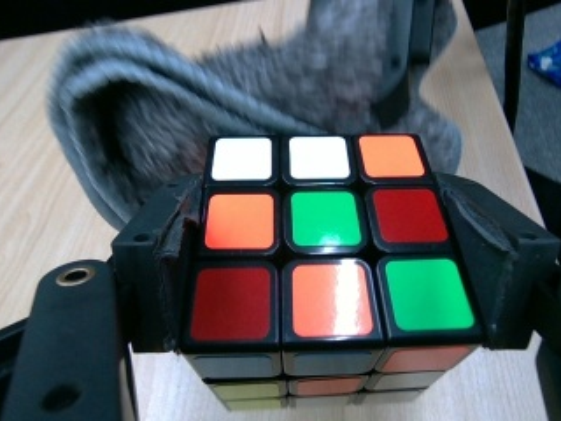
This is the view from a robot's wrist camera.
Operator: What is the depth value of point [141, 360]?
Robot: Around 21 cm
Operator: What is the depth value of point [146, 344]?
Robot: Around 8 cm
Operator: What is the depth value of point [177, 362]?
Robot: Around 20 cm
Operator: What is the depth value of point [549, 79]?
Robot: Around 118 cm
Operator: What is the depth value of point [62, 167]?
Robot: Around 33 cm
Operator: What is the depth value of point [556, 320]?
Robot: Around 6 cm
